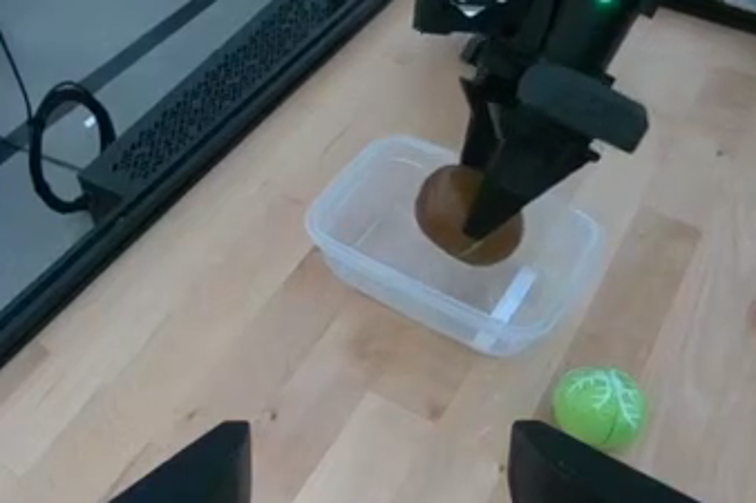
### Would a 40 cm advance of the TCP along its approach vector fall short of the brown kiwi?
No.

### Say whether the arm needs to shift left or right to align with the brown kiwi.
right

